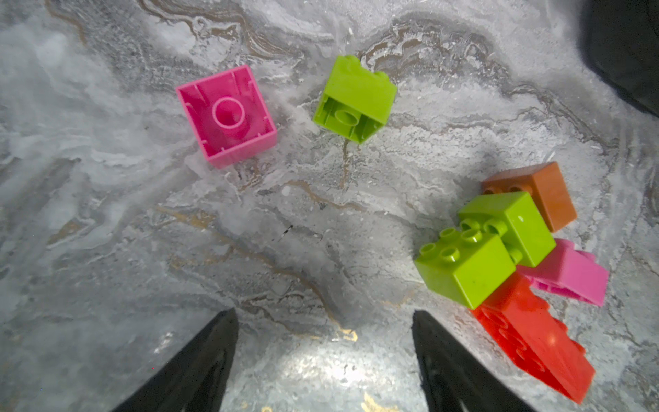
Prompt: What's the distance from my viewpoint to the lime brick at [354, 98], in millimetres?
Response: About 103 millimetres.

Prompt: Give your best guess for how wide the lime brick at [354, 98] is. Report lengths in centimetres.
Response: Probably around 3.1 centimetres.

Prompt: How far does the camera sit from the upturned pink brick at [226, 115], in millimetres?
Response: Maybe 105 millimetres.

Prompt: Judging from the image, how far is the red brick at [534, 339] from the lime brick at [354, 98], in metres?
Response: Around 0.139 metres, point to point.

